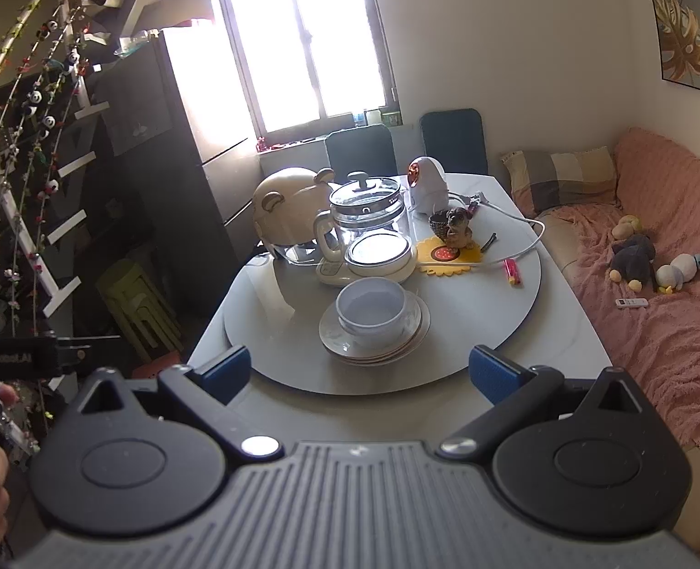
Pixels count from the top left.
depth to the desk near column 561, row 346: 1.7 ft
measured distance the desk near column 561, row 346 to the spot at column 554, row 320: 0.2 ft
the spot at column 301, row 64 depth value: 5.6 ft
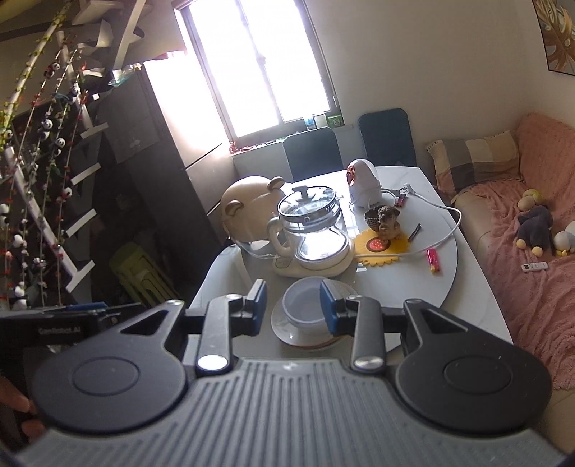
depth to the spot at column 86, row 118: 3.9 ft
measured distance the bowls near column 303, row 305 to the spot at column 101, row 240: 6.9 ft
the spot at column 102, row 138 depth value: 5.1 ft
